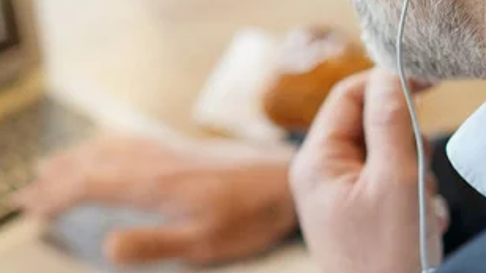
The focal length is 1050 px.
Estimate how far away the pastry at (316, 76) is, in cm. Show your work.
Endpoints: (265, 116), (346, 35)
Physical size ≈ 11.2 cm
Size in the image = √((346 - 265)² + (116 - 35)²) = 115 px
Depth = focal length · physical size / size in the image = 1050 · 11.2 / 115 = 102.3 cm
